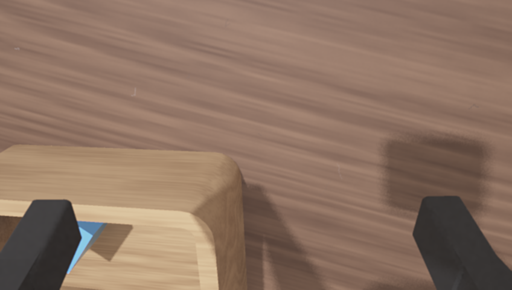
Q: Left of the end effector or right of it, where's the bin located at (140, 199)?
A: Left, that's it.
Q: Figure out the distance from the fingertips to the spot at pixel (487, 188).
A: It measures 15.0 cm.
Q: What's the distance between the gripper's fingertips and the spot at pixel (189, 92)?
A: Looks like 12.0 cm.
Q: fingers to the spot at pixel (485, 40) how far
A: Around 13.5 cm, I'd say.
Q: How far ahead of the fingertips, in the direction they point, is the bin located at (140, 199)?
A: The bin located at (140, 199) is 6.3 cm ahead.
